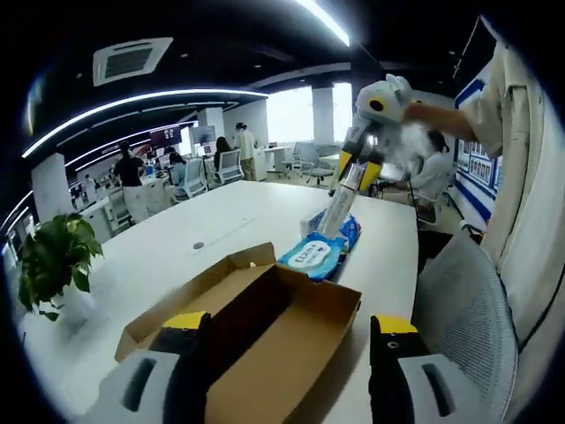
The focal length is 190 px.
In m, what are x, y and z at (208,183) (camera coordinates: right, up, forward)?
(-1.480, 0.842, 3.046)

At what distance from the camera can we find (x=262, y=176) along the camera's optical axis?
13.303 feet

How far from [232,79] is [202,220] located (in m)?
4.55

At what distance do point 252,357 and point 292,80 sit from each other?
17.531ft

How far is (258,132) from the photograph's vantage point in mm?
4854

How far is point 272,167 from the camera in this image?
14.735 ft

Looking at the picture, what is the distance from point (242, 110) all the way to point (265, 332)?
6161 mm

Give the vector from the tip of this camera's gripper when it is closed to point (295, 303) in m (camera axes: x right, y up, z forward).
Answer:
(0.010, -0.087, 0.207)

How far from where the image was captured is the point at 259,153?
148.68 inches

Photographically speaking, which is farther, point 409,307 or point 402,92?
point 409,307

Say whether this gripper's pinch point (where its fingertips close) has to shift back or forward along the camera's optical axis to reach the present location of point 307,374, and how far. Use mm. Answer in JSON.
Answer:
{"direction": "forward", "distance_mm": 87}

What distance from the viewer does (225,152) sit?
2690mm

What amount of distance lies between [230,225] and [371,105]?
583mm

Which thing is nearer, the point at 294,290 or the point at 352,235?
the point at 294,290

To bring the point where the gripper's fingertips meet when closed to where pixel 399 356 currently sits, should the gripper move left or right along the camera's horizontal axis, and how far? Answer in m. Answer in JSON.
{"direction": "right", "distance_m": 0.051}

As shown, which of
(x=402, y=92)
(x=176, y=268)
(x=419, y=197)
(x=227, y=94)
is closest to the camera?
(x=402, y=92)

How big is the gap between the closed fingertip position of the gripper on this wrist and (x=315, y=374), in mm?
186

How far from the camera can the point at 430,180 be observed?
1.33 meters

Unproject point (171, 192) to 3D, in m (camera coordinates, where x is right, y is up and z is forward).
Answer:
(-1.824, 0.581, 2.383)

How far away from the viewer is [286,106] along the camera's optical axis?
4.18m

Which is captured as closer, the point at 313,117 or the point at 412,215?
the point at 412,215

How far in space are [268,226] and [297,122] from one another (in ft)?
14.96

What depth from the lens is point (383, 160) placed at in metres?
0.24

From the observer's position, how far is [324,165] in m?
3.03

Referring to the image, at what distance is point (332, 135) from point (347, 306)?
14.816ft

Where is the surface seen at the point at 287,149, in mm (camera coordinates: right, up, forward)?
(-93, 2002, 4341)

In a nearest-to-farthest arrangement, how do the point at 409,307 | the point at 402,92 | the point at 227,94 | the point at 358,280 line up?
the point at 402,92
the point at 409,307
the point at 358,280
the point at 227,94
